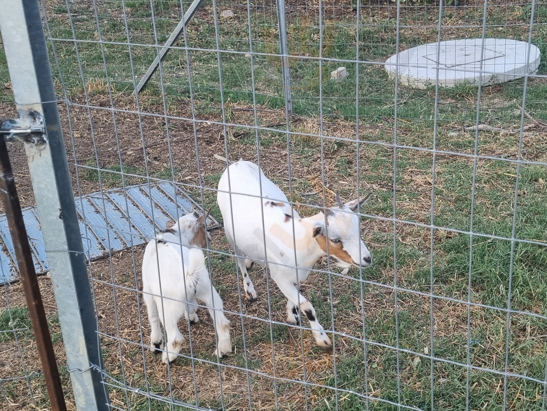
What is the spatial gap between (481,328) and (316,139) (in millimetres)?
3075

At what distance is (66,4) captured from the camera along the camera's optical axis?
8.90ft

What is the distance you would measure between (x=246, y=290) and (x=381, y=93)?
3.61 meters

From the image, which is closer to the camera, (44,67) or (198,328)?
(44,67)

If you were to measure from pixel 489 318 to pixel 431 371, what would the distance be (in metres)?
1.27

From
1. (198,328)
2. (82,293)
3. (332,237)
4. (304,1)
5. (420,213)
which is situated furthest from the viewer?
(304,1)

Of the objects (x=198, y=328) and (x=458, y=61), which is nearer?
(x=198, y=328)

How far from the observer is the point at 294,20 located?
8.56 meters

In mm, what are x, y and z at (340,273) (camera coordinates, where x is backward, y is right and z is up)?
(-4149, 417, -419)

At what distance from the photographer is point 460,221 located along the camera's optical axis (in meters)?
4.45

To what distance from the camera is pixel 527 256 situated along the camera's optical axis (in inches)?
157

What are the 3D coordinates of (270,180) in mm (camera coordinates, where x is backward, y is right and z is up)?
(-4841, -22, 180)

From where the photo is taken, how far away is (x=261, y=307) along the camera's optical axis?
13.2 ft

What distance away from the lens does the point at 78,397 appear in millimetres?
2637

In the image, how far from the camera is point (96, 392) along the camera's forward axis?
8.56 feet

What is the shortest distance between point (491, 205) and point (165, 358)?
2.51 meters

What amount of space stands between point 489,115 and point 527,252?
98.3 inches

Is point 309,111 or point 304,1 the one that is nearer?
point 309,111

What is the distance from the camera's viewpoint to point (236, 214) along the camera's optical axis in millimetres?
3751

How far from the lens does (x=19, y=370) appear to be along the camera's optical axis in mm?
3441

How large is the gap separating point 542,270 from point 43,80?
2978 millimetres

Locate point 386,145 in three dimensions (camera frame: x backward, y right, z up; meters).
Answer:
(-1.99, 0.34, 0.18)

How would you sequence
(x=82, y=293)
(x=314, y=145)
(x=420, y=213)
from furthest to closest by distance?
(x=314, y=145) > (x=420, y=213) > (x=82, y=293)
